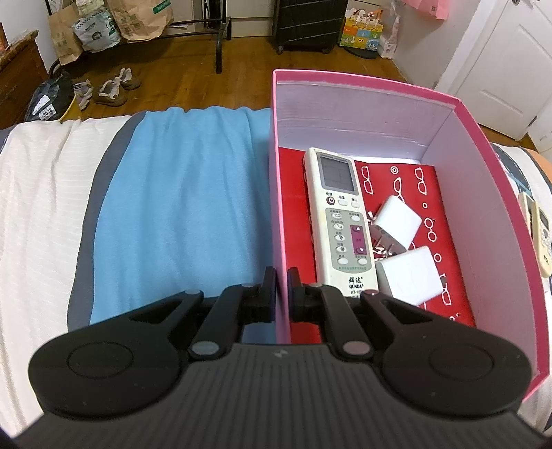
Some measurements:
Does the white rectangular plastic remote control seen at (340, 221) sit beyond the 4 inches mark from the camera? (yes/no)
yes
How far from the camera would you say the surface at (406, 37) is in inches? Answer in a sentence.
The surface at (406, 37) sits about 45.9 inches away.
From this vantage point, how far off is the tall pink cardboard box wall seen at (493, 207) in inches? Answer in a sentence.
It's about 7.2 inches away.
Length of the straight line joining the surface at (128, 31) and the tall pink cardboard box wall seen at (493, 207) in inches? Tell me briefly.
Close to 56.0 inches.
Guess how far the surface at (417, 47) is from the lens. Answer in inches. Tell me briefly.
Somewhere near 43.4 inches.
